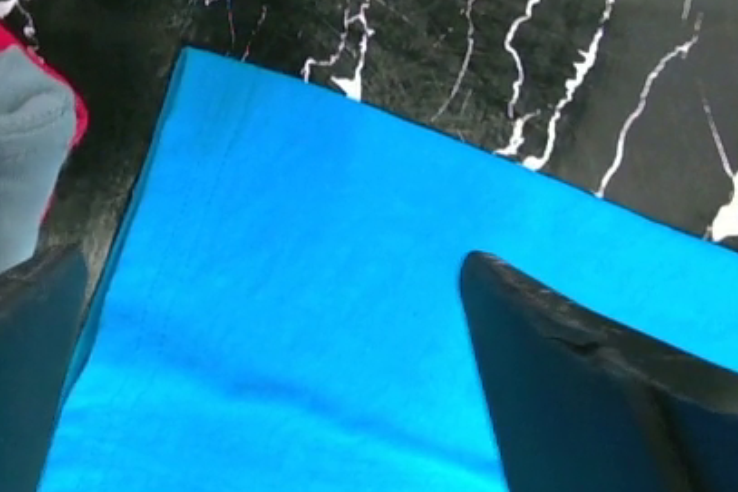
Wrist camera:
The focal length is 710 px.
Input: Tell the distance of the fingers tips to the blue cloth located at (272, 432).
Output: The gap between the jaw tips and the blue cloth located at (272, 432) is about 9.6 cm.
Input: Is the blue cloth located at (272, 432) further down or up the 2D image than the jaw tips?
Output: The blue cloth located at (272, 432) is further down in the 2D image.
